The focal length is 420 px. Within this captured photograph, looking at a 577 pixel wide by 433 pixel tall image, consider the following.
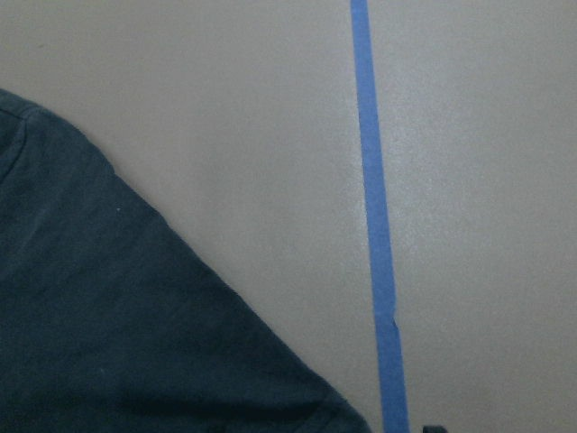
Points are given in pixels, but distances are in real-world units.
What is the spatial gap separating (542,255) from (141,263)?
7.23 inches

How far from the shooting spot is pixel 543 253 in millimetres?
180

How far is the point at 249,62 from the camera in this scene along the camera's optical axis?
0.251 m

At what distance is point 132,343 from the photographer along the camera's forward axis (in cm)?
18.9

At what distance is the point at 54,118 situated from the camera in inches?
9.71

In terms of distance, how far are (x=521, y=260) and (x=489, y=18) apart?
144mm

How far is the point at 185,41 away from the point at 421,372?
0.233m

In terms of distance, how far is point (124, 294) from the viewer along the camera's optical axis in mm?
199

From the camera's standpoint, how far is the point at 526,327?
0.556ft

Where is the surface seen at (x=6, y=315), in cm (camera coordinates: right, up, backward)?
(-13.9, -4.9, -20.4)

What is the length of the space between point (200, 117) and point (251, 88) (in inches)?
1.34

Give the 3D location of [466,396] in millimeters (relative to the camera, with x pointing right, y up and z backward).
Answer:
(69, -71, -163)

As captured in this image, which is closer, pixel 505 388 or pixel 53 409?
pixel 505 388

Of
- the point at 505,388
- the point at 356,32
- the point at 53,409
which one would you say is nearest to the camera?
the point at 505,388

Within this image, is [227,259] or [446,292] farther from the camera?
[227,259]

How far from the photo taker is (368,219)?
0.199m

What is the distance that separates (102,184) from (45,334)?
3.12 inches

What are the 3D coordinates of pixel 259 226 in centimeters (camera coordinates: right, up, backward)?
(-1.5, -0.6, -20.6)

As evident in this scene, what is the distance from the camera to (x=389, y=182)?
205mm

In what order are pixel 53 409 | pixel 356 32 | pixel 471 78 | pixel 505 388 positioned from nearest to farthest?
1. pixel 505 388
2. pixel 53 409
3. pixel 471 78
4. pixel 356 32

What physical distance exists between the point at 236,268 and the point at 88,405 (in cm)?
8.6

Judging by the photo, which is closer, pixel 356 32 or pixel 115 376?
pixel 115 376

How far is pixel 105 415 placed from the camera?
0.177 metres
